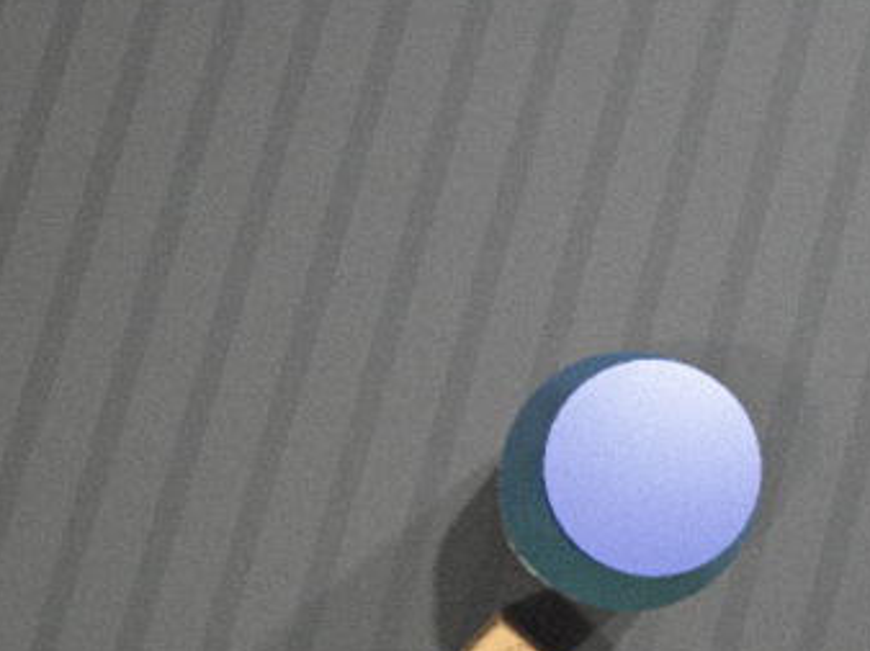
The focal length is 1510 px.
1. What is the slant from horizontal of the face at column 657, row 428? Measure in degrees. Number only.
0
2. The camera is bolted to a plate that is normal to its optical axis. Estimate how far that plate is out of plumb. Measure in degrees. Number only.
81
